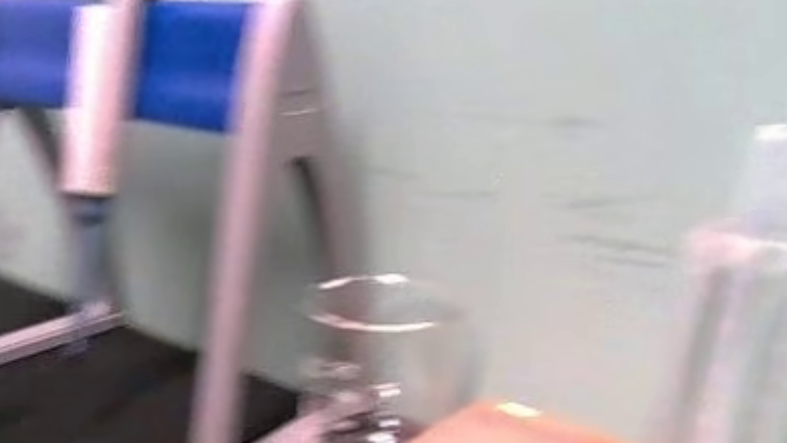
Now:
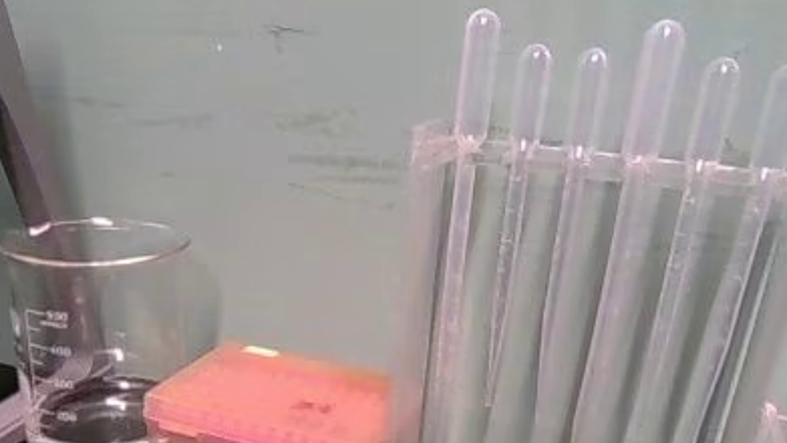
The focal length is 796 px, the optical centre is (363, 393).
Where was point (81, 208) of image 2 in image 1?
[371, 262]
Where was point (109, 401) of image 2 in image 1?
[374, 438]
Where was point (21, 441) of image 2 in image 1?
out of view
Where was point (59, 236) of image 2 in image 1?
[349, 295]
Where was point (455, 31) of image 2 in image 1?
[746, 132]
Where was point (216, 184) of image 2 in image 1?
[492, 254]
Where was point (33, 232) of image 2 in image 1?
[329, 285]
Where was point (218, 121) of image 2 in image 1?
[501, 199]
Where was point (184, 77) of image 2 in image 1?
[475, 157]
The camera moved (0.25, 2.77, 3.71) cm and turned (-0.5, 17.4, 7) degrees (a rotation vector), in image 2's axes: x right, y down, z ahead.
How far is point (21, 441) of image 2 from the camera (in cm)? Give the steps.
Same point in image 1: out of view, so can't triangulate
Depth by eye ≈ 43.7 cm
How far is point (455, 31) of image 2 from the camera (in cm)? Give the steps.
Same point in image 1: (746, 132)
Lens distortion: small
Without the rotation = (746, 132) rotated by (0.5, -17.4, -7) degrees = (449, 120)
Disparity in y = 120 − 31 = 89 px
Pixels from centre = 120 − 393 = -273 px
Depth = (focal length × move down − pixels from centre × move ahead) ÷ disparity = (796 × 2.77 − (-273) × 3.71) ÷ 89 = (2204.92 − (-1012.83)) ÷ 89 = 3217.75 ÷ 89 = 36.2 cm
